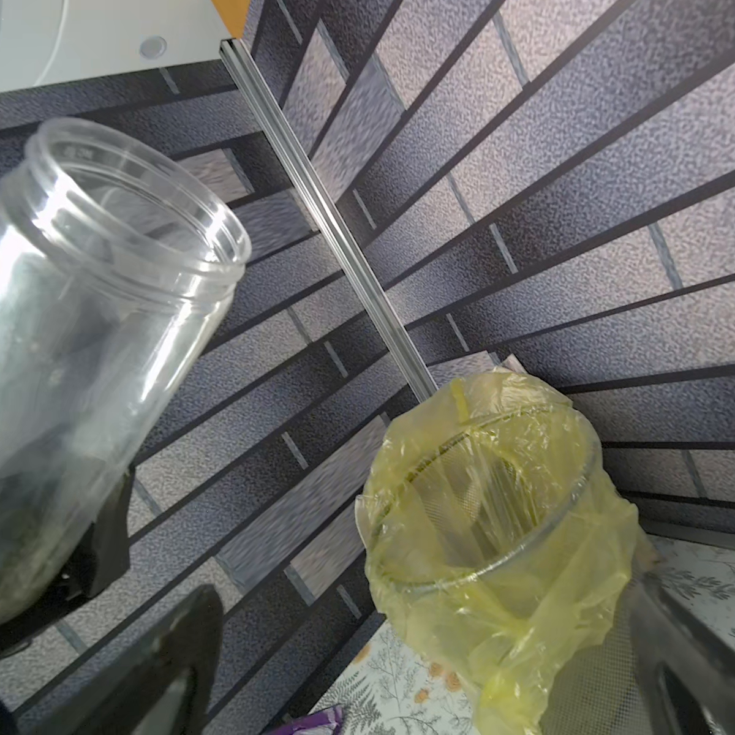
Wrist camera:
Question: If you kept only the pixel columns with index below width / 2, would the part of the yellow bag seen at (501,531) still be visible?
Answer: no

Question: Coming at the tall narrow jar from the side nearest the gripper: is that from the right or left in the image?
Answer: right

